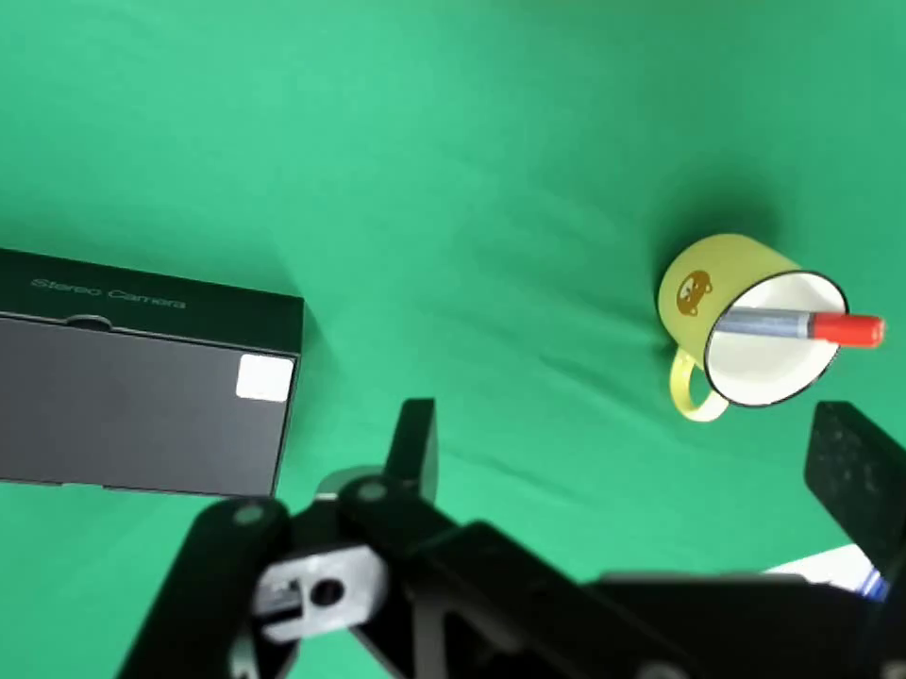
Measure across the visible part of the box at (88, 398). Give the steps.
Real size ≈ 12.1 cm
Endpoints: (82, 484), (98, 265)
Size in pixels = √((98 - 82)² + (484 - 265)²) = 220 px
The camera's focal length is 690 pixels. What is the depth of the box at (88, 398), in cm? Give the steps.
Distance from the camera = focal length × real size / size in pixels = 690 × 12.1 / 220 = 38.0 cm
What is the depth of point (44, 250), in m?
0.389
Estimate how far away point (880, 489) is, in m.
0.131
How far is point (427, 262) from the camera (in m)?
0.440
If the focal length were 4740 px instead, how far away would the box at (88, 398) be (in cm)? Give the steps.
Distance from the camera = focal length × real size / size in pixels = 4740 × 12.1 / 220 = 260.7 cm
